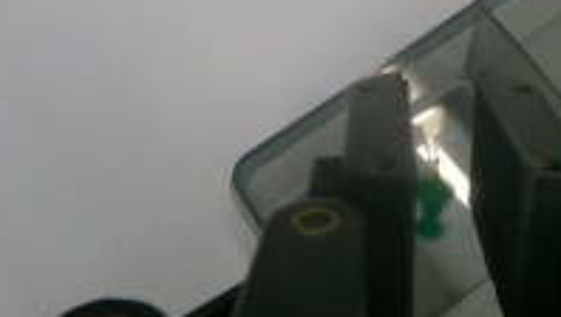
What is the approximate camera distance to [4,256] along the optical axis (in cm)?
17.7

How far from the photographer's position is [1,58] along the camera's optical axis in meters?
0.193

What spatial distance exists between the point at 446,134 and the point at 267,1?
0.066 m

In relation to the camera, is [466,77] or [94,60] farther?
[94,60]

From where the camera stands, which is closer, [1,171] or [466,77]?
[466,77]

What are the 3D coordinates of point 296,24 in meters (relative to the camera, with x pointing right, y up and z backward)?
(0.005, 0.039, -0.179)

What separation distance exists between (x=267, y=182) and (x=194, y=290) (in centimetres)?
4.9

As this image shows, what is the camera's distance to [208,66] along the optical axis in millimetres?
180

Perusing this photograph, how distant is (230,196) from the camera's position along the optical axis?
169 mm

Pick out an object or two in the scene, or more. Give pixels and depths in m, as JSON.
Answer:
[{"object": "green pushpin", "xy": [432, 210], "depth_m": 0.154}]

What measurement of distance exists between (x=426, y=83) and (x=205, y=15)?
7.1cm

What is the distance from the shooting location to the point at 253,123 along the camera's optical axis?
0.174 m

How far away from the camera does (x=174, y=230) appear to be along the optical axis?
17.0 cm

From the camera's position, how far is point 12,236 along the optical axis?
177 millimetres

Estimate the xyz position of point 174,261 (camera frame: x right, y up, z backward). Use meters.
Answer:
(-0.026, -0.026, -0.168)

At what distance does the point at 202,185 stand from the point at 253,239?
2.0 centimetres

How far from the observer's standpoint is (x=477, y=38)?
5.43 inches
